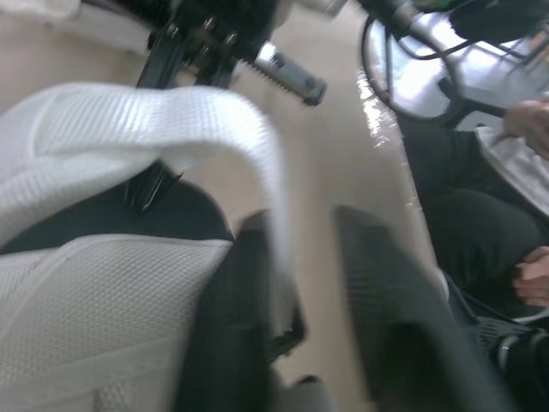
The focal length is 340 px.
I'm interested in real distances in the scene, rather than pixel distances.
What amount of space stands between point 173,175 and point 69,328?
6.9 cm

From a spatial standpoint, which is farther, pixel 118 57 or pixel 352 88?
pixel 352 88

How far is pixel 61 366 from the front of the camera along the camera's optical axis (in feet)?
0.274

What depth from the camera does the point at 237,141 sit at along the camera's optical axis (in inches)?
3.13

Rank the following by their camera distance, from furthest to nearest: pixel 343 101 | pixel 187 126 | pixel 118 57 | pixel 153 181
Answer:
1. pixel 343 101
2. pixel 118 57
3. pixel 153 181
4. pixel 187 126

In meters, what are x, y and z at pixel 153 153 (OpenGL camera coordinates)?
(-0.030, 0.013, -0.082)

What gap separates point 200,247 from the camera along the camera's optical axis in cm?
9.5

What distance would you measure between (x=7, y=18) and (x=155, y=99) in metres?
0.201

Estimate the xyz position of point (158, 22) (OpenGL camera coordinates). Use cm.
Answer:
(-5.3, 8.2, -15.0)

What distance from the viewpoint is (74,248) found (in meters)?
0.090

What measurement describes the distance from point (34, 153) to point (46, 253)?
0.031 metres

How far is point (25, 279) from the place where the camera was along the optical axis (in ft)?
0.284

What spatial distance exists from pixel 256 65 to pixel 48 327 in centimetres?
12.1

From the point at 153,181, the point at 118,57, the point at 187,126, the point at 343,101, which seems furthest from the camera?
the point at 343,101

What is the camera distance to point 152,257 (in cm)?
9.1

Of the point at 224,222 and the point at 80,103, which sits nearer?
the point at 80,103

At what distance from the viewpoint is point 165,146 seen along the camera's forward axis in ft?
0.262

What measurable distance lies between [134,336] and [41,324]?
0.023 meters

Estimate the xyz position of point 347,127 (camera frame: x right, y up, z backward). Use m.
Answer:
(0.057, 0.062, -0.270)

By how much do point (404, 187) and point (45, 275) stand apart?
0.753ft

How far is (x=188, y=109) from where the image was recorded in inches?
3.18

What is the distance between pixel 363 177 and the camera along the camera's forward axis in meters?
0.241

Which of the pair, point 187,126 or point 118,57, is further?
point 118,57
